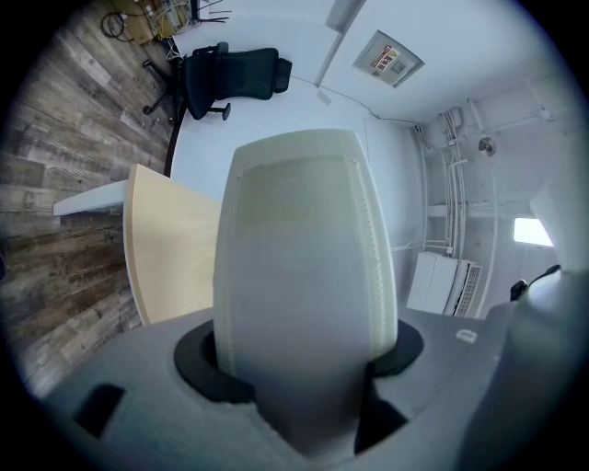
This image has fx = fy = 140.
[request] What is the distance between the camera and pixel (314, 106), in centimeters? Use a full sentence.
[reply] Along the camera's viewing axis, pixel (314, 106) is 121.9 centimeters out.
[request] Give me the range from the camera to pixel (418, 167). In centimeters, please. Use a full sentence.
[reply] Pixel (418, 167) is at a depth of 153.7 centimeters.
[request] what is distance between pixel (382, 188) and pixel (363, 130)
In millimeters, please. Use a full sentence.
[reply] The segment joining pixel (382, 188) and pixel (363, 130) has a length of 759 millimeters.
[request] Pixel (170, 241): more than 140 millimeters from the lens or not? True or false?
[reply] True.
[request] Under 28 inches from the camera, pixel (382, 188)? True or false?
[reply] False.
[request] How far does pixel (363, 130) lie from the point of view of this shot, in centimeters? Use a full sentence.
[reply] The distance from the camera to pixel (363, 130) is 137.5 centimeters.
